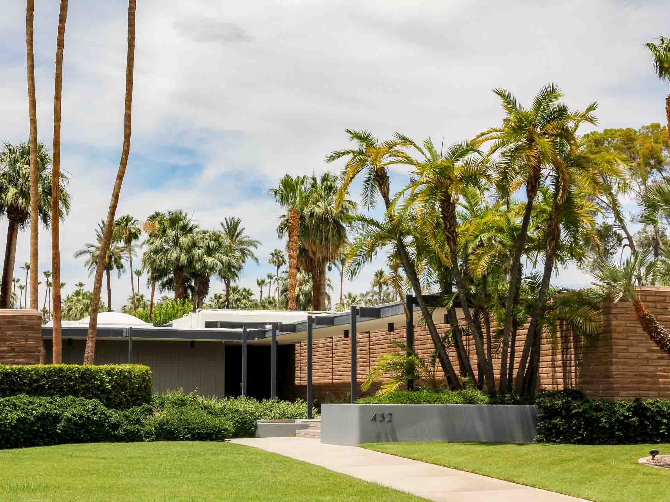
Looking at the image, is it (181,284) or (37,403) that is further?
(181,284)

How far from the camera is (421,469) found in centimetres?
1277

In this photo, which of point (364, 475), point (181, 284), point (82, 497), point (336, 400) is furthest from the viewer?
point (181, 284)

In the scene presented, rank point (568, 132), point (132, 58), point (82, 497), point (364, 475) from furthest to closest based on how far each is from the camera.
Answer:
point (132, 58) > point (568, 132) > point (364, 475) > point (82, 497)

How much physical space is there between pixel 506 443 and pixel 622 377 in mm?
2711

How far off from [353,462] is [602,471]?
3.96 m

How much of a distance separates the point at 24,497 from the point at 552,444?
33.4 ft

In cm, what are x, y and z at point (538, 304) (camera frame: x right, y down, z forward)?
(421, 110, 1720)

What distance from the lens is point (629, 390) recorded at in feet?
54.8

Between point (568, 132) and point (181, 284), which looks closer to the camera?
point (568, 132)

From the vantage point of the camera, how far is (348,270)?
1886 centimetres

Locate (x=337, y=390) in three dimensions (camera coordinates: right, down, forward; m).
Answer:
(0.10, 4.96, 29.47)

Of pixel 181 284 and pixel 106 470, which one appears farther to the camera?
pixel 181 284

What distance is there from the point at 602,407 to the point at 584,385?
53.9 inches

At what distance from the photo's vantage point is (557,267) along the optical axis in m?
18.3

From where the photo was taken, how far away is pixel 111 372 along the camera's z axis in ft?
64.1

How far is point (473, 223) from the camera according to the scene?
18176 millimetres

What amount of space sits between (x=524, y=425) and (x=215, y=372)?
16008mm

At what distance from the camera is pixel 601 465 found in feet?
41.6

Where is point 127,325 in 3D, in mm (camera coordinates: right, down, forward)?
(-7356, 2635, 29311)

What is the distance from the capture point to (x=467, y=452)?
14.5 meters

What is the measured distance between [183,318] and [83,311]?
45.8 metres

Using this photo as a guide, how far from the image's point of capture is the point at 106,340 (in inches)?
1143
